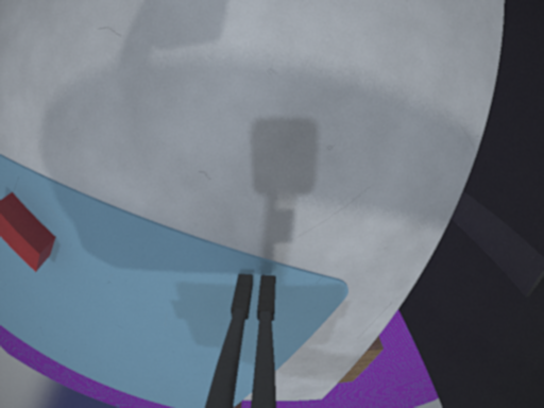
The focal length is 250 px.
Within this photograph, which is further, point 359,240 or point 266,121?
point 359,240

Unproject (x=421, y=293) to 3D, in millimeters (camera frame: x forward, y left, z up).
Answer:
(402, -287, -172)

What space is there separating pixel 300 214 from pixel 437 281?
0.390m

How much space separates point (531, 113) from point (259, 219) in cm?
38.3

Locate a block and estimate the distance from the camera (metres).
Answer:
(24, 232), 0.108 metres

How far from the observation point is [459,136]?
112mm

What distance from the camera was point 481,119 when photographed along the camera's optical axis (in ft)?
0.352

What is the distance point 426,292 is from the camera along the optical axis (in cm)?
38.7

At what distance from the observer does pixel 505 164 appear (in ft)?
0.808

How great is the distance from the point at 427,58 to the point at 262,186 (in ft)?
0.354

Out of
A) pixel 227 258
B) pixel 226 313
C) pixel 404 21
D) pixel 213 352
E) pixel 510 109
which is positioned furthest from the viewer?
pixel 510 109

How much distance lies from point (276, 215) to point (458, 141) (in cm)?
11.4

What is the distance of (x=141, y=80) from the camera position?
0.311 feet

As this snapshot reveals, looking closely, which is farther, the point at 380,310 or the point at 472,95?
the point at 380,310

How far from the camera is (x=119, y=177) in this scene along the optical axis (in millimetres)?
116

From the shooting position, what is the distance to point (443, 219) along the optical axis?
138 millimetres

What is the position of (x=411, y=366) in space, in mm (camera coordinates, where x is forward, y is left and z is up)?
(1966, -1469, -1704)

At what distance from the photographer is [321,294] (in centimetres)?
15.8
